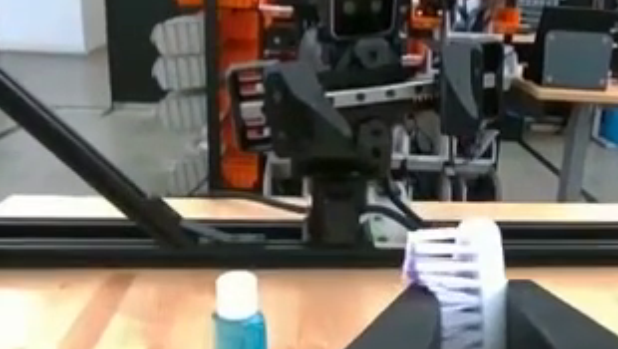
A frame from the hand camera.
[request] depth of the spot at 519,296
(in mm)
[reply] Maybe 94 millimeters.
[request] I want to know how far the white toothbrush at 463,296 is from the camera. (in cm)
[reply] Depth: 9.4 centimeters.
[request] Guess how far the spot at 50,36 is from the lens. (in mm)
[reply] Approximately 4829 millimeters.
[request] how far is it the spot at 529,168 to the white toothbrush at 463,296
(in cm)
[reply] It comes to 346.0 centimeters.
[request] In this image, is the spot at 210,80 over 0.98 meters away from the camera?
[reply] Yes
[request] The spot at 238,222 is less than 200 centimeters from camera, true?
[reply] Yes
